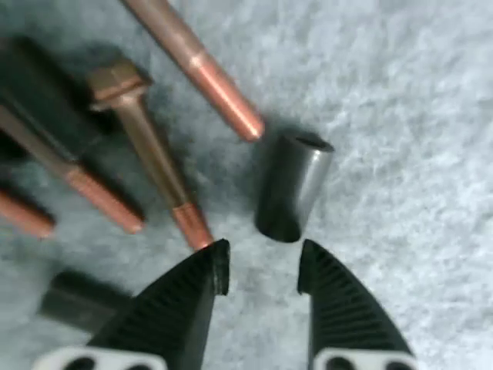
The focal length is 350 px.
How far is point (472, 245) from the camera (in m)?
0.130
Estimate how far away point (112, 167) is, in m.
0.118
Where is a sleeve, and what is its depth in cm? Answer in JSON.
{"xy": [292, 187], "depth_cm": 10.6}
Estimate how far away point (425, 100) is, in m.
0.107
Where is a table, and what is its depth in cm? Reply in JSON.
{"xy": [409, 116], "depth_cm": 10.9}
